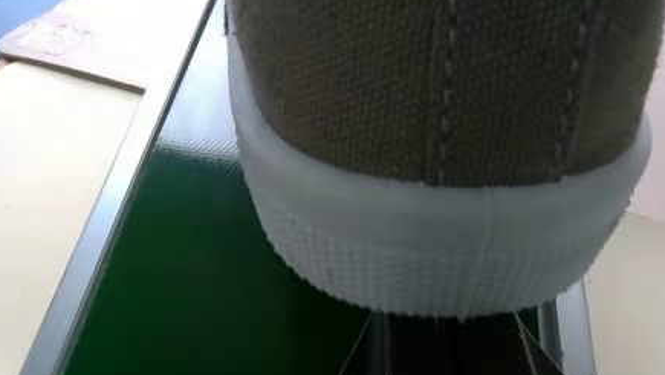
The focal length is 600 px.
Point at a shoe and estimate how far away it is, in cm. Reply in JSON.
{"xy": [442, 54], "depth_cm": 4.9}
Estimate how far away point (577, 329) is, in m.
0.11
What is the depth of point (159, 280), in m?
0.10
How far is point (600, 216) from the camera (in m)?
0.06
